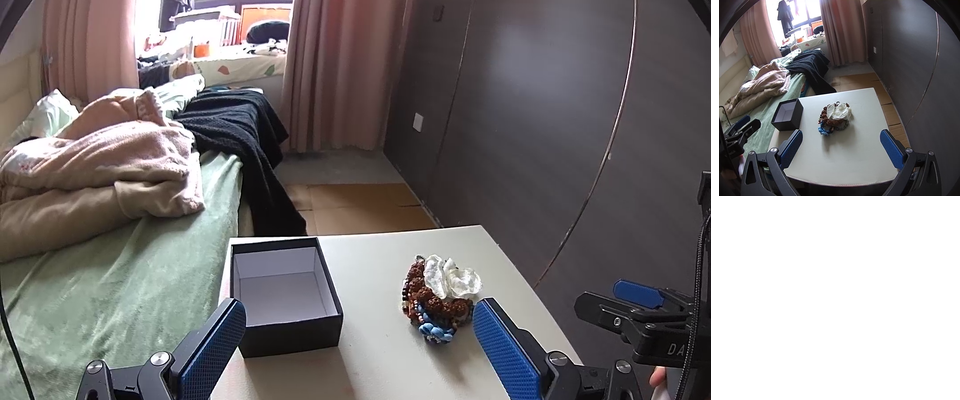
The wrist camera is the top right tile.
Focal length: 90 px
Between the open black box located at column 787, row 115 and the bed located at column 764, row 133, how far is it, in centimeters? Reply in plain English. Estimated: 15.8 cm.
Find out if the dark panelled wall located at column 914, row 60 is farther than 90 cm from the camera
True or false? False
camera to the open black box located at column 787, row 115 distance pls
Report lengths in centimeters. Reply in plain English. Roughly 35.9 cm from the viewpoint.
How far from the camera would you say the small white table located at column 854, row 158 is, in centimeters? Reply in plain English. 21.1 cm or so.
